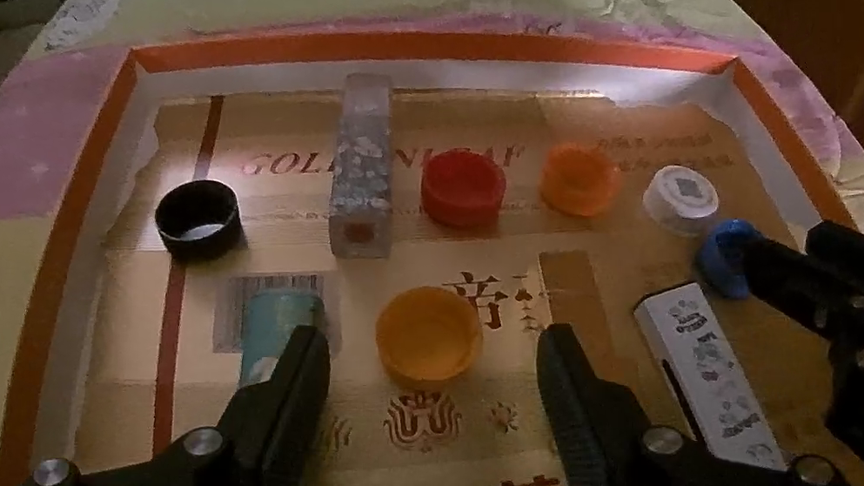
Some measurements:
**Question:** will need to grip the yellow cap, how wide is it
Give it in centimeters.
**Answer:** about 3.1 centimeters

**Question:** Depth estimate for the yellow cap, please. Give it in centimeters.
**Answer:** about 15.3 centimeters

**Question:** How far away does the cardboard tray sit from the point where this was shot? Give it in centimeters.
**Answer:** about 20.2 centimeters

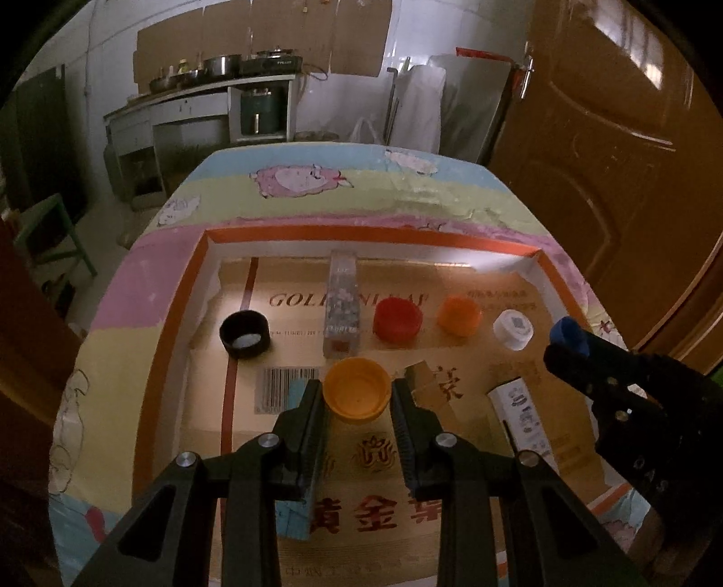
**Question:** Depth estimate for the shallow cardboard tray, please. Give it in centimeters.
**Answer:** about 14.1 centimeters

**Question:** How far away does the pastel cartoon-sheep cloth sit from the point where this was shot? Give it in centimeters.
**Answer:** about 28.1 centimeters

